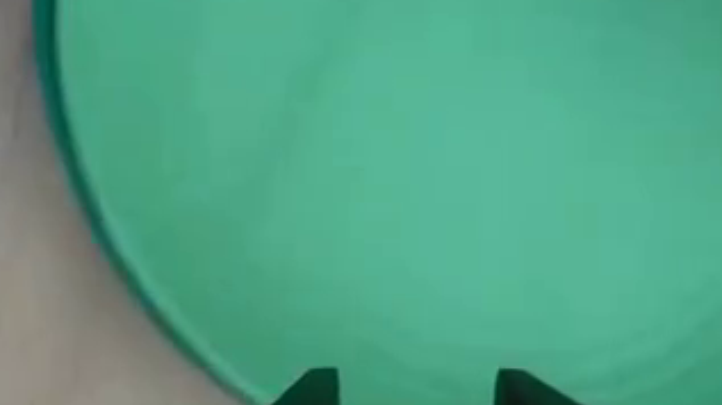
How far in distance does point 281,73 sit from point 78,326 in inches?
3.78

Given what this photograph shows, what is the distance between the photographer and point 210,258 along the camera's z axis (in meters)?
0.209

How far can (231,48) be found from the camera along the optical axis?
0.723ft

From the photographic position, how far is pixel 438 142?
0.802ft

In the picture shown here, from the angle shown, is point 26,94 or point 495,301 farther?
point 495,301

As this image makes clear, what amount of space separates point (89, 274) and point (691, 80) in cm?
19.9

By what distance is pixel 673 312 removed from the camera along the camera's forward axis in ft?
0.805

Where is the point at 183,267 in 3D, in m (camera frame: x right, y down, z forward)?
(-0.050, 0.018, 0.204)

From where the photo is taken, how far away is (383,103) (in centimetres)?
24.1

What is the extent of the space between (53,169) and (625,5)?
185mm

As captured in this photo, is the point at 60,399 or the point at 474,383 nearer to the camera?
the point at 60,399

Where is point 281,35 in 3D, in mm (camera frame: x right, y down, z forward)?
(-25, -50, 229)

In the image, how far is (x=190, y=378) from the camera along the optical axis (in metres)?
0.216

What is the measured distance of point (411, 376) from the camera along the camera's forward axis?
0.226 m

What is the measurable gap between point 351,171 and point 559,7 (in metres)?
0.087

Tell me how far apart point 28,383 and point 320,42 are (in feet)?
0.435

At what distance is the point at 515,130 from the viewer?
24.9 centimetres

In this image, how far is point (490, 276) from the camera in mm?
243

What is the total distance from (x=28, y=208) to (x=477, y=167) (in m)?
0.139

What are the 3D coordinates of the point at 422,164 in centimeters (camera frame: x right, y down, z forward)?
(1.9, -1.2, 24.2)
